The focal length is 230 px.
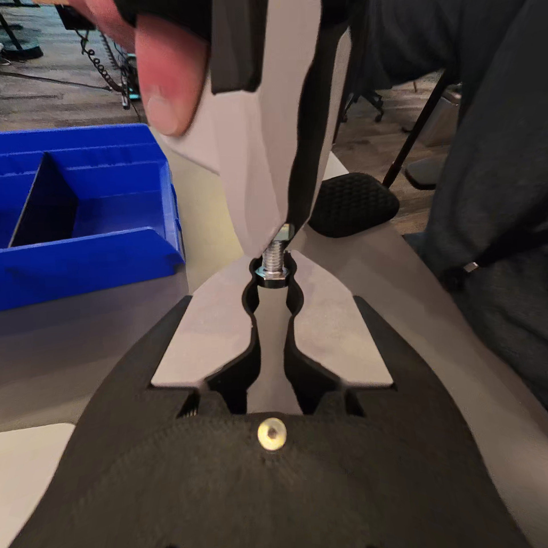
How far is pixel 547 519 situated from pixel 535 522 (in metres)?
0.012

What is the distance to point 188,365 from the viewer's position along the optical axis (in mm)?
67

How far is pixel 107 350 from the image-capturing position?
0.254m

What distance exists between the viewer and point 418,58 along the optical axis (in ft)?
0.869

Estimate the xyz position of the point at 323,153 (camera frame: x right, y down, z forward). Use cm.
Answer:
(2.2, -5.4, 10.2)

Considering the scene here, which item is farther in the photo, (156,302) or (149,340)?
(156,302)

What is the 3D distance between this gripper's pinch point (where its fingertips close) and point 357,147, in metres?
2.262

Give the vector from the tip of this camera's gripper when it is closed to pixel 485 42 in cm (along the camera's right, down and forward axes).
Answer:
(21.2, -22.2, 8.8)

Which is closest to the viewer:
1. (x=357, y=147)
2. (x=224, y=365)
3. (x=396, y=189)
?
(x=224, y=365)

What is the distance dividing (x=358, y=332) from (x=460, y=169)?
0.324 meters

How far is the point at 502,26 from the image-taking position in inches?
8.58

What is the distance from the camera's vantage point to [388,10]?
0.246 metres

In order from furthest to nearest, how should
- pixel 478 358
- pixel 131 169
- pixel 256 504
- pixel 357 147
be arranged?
pixel 357 147
pixel 131 169
pixel 478 358
pixel 256 504

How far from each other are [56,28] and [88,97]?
2286mm

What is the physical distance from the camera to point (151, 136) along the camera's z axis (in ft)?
1.115

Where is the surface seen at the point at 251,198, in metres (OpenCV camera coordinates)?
(-0.008, -0.025, 0.076)

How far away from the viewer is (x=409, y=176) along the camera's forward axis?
0.445 meters

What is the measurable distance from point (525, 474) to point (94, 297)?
498 mm

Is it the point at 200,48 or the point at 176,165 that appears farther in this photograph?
the point at 176,165

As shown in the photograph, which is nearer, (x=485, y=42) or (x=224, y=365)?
(x=224, y=365)

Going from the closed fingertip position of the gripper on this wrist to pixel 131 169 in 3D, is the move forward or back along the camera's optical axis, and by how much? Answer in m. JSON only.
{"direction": "forward", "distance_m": 0.221}

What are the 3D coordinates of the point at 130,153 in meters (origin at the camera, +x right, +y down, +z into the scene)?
(-0.217, -0.183, 0.348)

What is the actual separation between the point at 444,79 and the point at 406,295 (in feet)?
1.891

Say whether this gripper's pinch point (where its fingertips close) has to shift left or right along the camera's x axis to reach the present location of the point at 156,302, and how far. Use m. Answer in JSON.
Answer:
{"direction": "left", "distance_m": 0.148}

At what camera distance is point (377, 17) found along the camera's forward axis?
253 mm

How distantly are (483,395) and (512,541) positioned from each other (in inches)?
12.10

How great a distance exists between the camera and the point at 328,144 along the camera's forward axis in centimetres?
10.6
